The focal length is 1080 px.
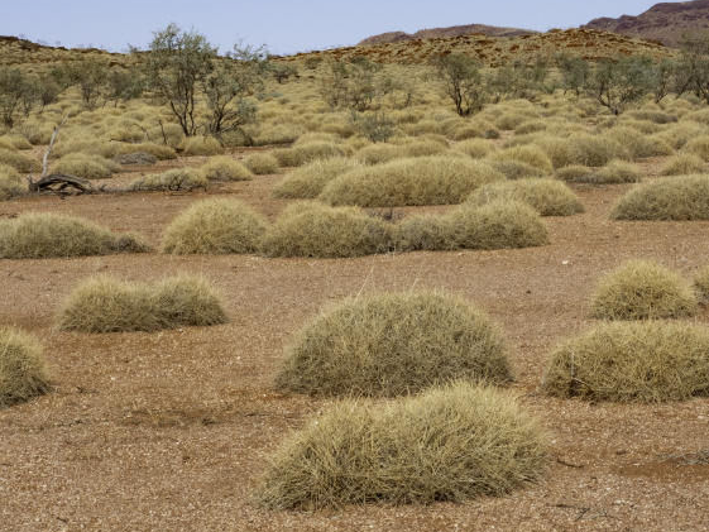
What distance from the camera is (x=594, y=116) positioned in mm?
36747

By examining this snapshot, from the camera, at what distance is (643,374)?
7388mm

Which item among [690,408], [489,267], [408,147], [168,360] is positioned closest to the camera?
[690,408]

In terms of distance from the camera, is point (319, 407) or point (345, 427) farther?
point (319, 407)

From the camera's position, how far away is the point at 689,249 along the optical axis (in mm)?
13863

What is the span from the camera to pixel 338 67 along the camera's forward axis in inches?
1761

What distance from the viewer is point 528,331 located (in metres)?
9.76

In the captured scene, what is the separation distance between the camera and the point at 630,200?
656 inches

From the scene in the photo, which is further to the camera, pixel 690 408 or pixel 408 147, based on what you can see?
pixel 408 147

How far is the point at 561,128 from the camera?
30549 millimetres

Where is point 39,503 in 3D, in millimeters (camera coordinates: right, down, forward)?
(-1685, 1273, 5833)

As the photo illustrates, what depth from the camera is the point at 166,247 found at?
600 inches

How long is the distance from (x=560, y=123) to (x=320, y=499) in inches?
1091

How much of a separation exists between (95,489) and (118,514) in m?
0.47

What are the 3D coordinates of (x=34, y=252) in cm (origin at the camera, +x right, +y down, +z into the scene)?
(-444, -19, 1514)

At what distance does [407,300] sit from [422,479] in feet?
9.34

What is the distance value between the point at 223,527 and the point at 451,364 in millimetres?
2822

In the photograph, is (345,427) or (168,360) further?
(168,360)

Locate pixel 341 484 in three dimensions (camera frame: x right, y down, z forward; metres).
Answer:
(-0.07, 1.15, 5.68)

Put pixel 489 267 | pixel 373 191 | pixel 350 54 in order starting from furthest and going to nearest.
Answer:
pixel 350 54
pixel 373 191
pixel 489 267

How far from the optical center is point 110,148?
95.7 feet

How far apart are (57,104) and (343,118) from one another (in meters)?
19.2

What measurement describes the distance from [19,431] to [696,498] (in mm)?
4369
